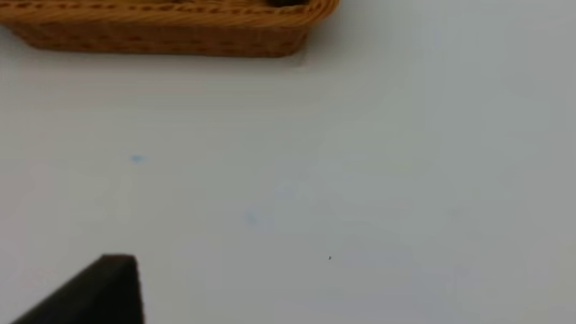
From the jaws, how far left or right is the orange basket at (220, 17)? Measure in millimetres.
left by 94
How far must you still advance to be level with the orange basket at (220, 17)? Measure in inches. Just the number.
14.8
